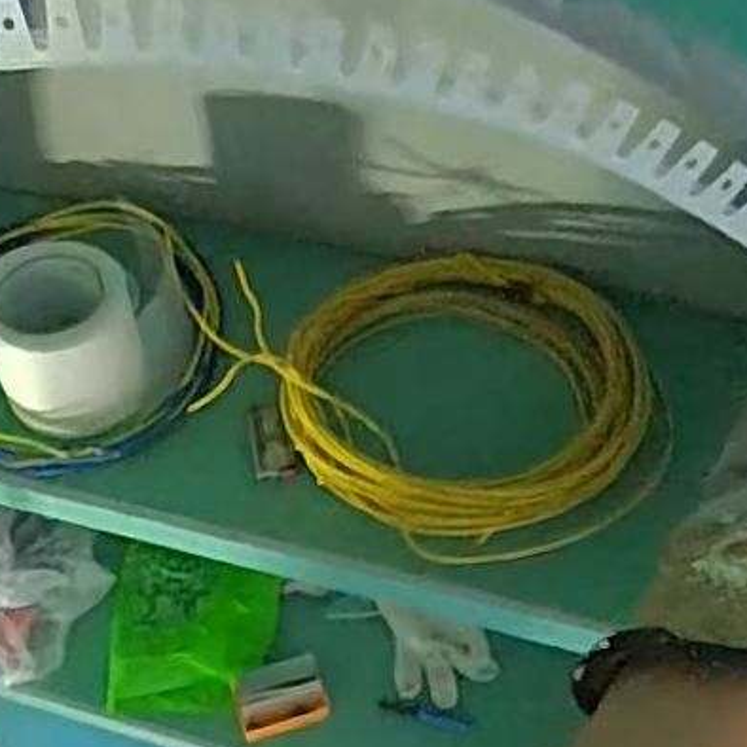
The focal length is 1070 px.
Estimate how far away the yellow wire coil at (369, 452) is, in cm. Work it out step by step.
Edge pixels: (193, 407), (662, 407)
Real size: about 35.1 cm
Size in the image = 662 - 193 = 469 px
Depth = focal length * real size / size in the image = 1070 * 35.1 / 469 = 80.1 cm
